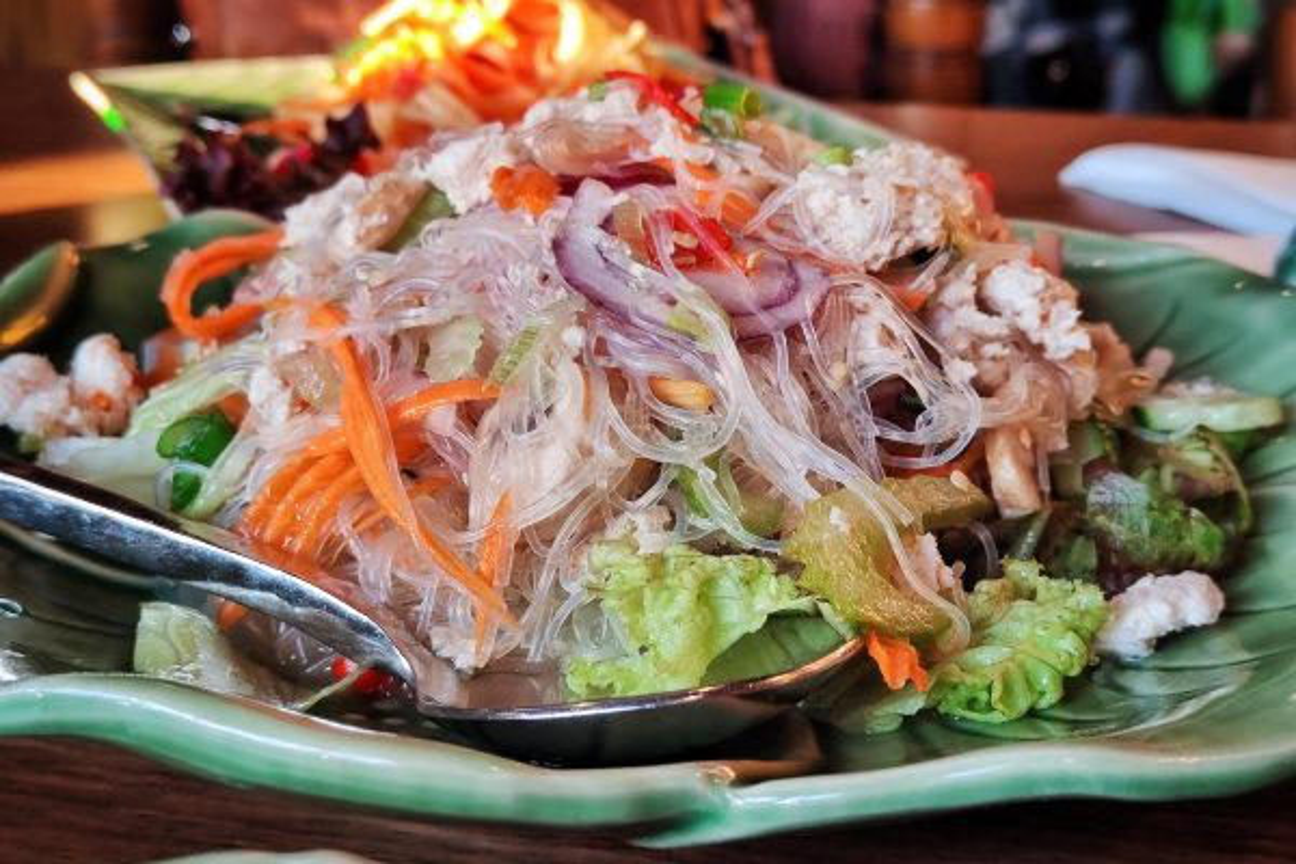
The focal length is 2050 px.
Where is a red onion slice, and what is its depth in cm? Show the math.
Location: (653, 288)
Endpoints: (554, 245), (815, 309)
Size in pixels = sqrt((815 - 554)^2 + (309 - 245)^2) = 269 px
Real size: about 4.7 cm
Depth = focal length * real size / size in pixels = 2050 * 4.7 / 269 = 35.8 cm
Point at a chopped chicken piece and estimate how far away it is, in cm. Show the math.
Location: (882, 204)
Endpoints: (798, 217), (970, 189)
Size in pixels = sqrt((970 - 798)^2 + (217 - 189)^2) = 174 px
Real size: about 3.2 cm
Depth = focal length * real size / size in pixels = 2050 * 3.2 / 174 = 37.7 cm
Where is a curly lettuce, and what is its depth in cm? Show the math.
Location: (675, 614)
Endpoints: (569, 662), (787, 577)
Size in pixels = sqrt((787 - 569)^2 + (662 - 577)^2) = 234 px
Real size: about 3.7 cm
Depth = focal length * real size / size in pixels = 2050 * 3.7 / 234 = 32.4 cm
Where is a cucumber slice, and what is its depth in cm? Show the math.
Location: (1208, 411)
Endpoints: (1135, 413), (1281, 411)
Size in pixels = sqrt((1281 - 1135)^2 + (413 - 411)^2) = 146 px
Real size: about 2.8 cm
Depth = focal length * real size / size in pixels = 2050 * 2.8 / 146 = 39.3 cm
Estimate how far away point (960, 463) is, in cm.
36.7
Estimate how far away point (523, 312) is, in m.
0.36
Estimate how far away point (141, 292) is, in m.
0.45
